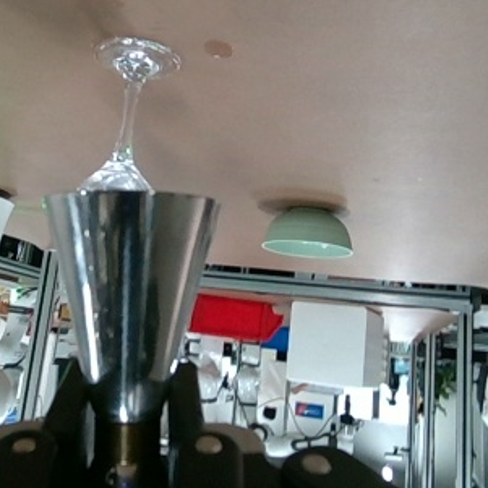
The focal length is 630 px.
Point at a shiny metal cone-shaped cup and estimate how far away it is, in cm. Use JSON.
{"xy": [130, 248], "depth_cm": 12.8}
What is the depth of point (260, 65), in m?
0.489
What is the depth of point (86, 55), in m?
0.510
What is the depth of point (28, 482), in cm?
10.3
